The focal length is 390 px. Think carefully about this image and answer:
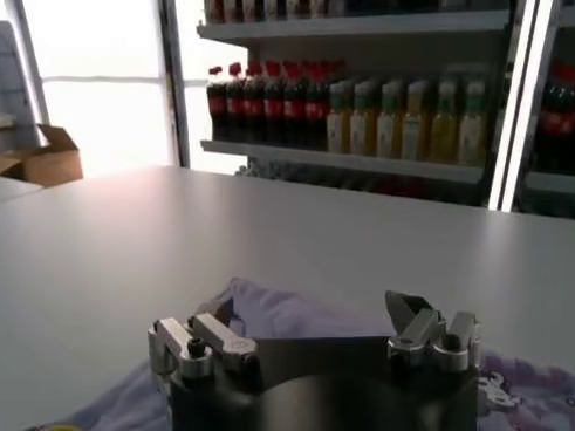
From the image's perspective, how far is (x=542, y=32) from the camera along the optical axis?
0.753m

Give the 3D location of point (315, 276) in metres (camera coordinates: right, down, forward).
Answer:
(0.027, 0.059, 0.373)

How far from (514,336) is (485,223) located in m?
0.220

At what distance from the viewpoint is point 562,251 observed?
0.402 meters

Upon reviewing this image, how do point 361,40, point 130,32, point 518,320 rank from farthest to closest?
point 130,32
point 361,40
point 518,320

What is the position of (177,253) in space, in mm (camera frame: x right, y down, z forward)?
(-120, 42, 427)

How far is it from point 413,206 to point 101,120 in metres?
2.523

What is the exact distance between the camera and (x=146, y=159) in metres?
2.461

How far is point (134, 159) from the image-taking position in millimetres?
2516

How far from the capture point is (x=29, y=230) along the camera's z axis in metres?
0.499

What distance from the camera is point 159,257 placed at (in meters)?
0.420

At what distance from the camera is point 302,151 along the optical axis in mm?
1172

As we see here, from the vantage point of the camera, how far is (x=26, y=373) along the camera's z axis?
0.887 feet

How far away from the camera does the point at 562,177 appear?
87.3 cm

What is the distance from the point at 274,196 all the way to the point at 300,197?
40 mm

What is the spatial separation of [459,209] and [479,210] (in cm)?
2.5

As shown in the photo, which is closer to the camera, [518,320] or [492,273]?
[518,320]

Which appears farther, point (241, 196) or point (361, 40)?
point (361, 40)

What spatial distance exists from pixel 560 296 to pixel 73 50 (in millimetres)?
2881

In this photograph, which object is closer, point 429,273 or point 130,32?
point 429,273

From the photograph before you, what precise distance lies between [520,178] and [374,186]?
0.494 metres

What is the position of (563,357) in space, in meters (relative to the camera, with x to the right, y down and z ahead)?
(0.193, 0.099, 0.261)

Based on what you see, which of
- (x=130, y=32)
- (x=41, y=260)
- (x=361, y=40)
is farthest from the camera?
(x=130, y=32)
